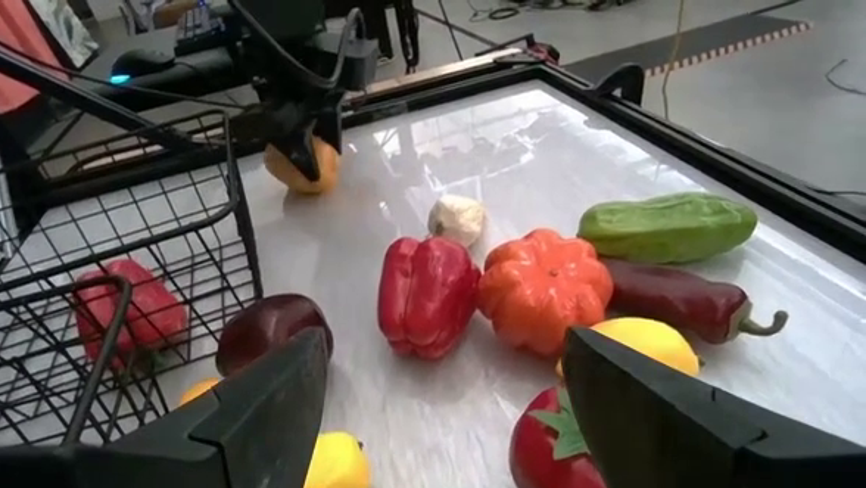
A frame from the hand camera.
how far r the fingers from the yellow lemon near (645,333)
19.6 cm

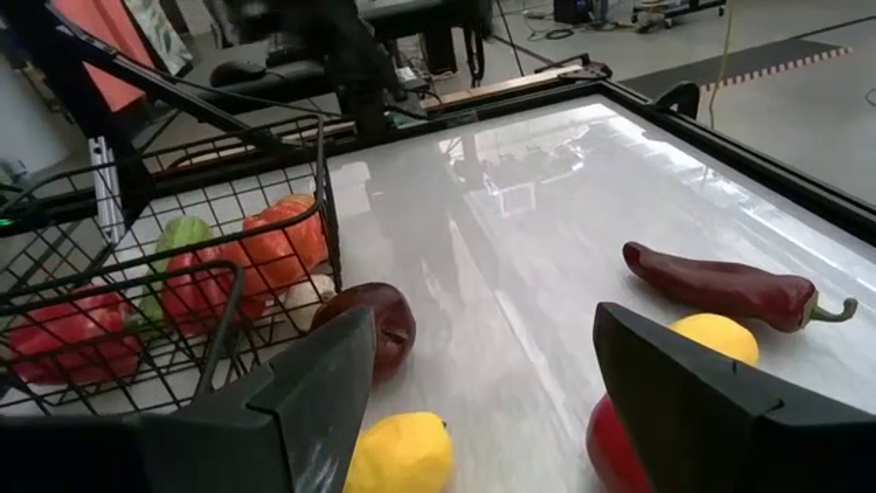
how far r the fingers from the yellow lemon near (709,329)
20.9 cm

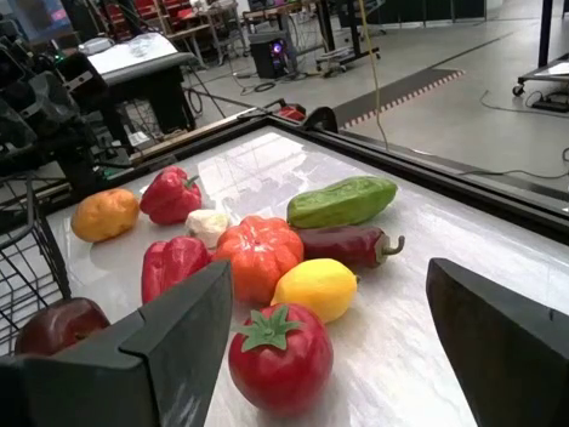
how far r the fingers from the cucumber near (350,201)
32.0 cm

